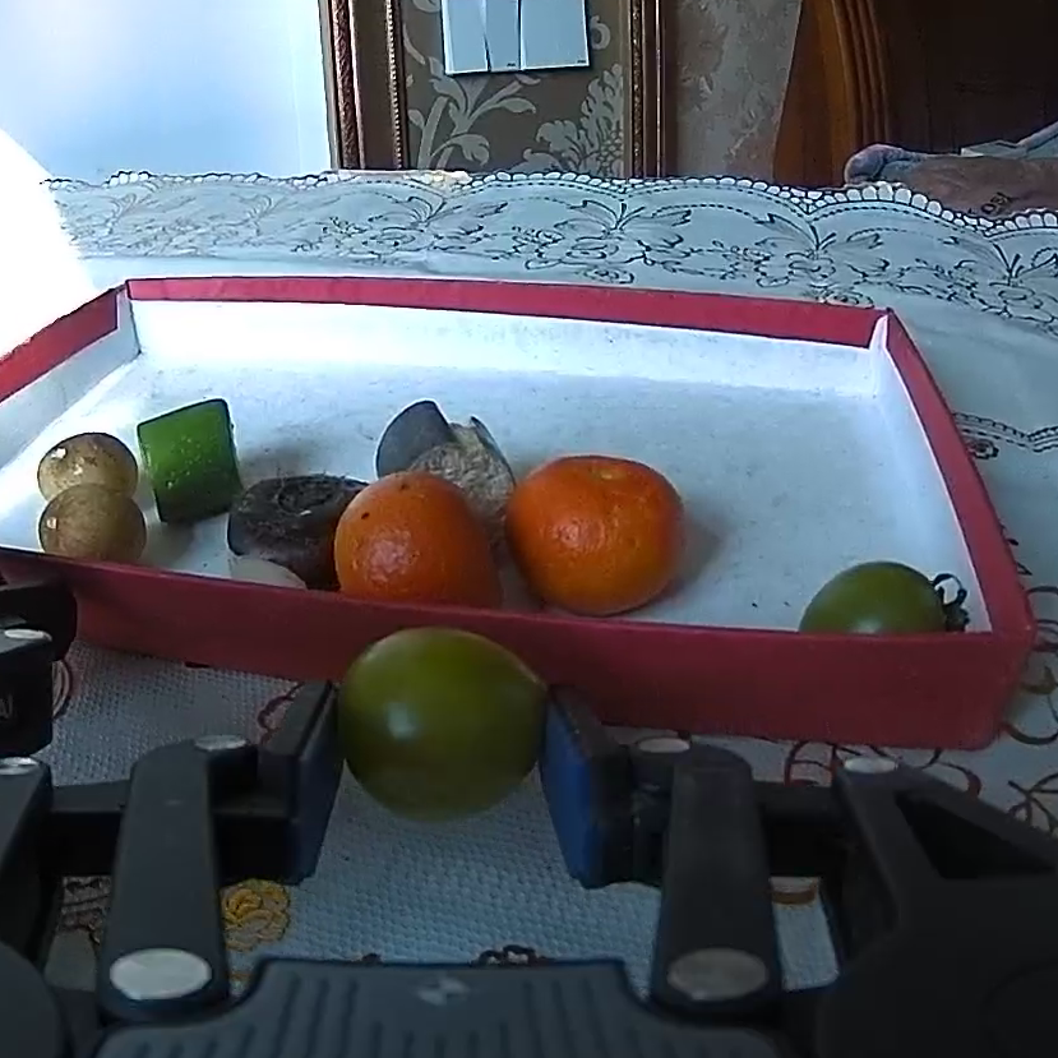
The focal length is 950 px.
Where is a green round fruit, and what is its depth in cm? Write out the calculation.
Pixel: (442, 712)
Opposite edges: (442, 628), (442, 819)
Size in pixels = 819 − 628 = 191 px
Physical size ≈ 2.8 cm
Distance = focal length × physical size ÷ size in pixels = 950 × 2.8 ÷ 191 = 13.9 cm
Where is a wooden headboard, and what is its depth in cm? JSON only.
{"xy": [952, 27], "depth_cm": 112.4}
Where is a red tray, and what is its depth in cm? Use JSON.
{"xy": [803, 430], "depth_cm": 30.8}
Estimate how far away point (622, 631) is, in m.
0.179
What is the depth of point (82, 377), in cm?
36.5
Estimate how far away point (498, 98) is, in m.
0.966
